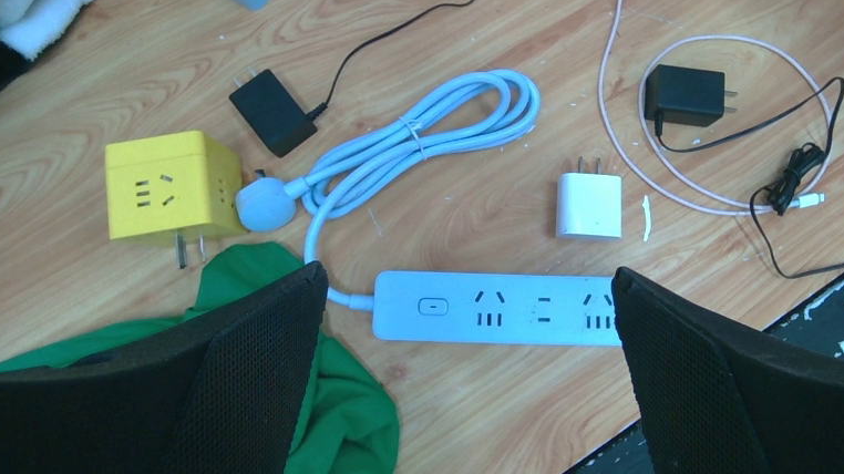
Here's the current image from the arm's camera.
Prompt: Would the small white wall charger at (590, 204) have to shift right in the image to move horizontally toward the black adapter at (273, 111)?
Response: no

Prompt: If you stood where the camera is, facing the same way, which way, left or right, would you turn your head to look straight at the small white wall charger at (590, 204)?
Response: right

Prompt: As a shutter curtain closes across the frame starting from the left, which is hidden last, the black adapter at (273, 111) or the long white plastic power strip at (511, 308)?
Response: the long white plastic power strip

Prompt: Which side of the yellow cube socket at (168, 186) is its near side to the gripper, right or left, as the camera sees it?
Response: right

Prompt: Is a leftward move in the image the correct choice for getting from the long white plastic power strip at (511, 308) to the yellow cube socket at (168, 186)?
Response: yes

